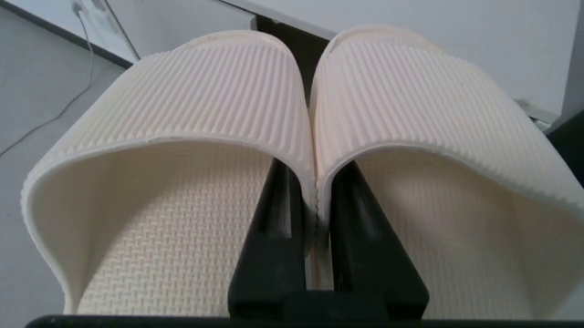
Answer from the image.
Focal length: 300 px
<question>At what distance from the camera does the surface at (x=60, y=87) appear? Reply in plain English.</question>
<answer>Roughly 1.34 metres from the viewpoint.</answer>
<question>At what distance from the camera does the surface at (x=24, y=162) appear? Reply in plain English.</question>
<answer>Roughly 1.19 metres from the viewpoint.</answer>
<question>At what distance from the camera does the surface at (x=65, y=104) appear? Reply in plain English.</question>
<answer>Roughly 1.30 metres from the viewpoint.</answer>
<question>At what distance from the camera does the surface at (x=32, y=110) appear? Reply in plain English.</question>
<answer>Roughly 1.31 metres from the viewpoint.</answer>
